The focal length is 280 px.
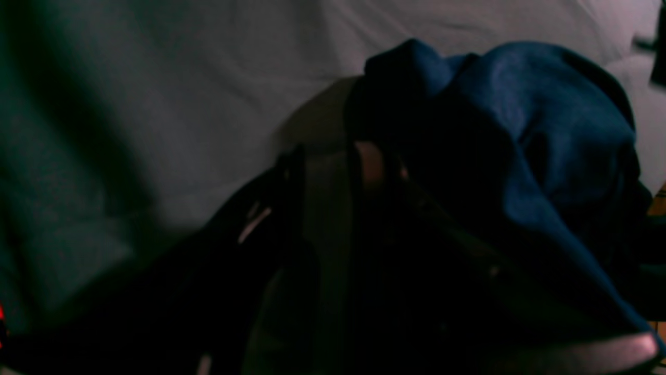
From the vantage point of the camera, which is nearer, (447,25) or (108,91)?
(108,91)

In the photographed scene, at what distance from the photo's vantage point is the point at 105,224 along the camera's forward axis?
0.405ft

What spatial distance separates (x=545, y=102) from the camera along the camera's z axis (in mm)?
163

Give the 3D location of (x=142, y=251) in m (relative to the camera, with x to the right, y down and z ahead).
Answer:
(-0.089, 0.028, 0.128)

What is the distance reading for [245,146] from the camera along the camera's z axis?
0.487ft

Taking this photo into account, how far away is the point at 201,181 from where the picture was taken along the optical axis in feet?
0.46

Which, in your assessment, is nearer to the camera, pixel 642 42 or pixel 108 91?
pixel 108 91

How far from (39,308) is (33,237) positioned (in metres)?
0.03

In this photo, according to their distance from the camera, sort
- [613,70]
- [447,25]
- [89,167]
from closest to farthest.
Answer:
1. [89,167]
2. [447,25]
3. [613,70]

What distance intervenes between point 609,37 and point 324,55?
31.2 cm

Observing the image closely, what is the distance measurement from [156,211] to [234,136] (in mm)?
51

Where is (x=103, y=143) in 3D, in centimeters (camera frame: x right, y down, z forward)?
(-10.4, -2.1, 12.4)

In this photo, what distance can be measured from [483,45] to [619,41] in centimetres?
20.0

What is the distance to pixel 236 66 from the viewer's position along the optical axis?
5.84 inches

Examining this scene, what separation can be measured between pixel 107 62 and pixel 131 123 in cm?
2.9

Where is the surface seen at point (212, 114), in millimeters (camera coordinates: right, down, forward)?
(-64, -39, 143)

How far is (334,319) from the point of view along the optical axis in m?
0.16

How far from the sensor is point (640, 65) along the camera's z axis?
11.71 inches

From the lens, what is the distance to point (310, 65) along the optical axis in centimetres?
16.2

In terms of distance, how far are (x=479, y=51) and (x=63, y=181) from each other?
261 millimetres

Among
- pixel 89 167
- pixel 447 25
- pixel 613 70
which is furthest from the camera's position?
pixel 613 70

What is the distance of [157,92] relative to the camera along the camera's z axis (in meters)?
0.13
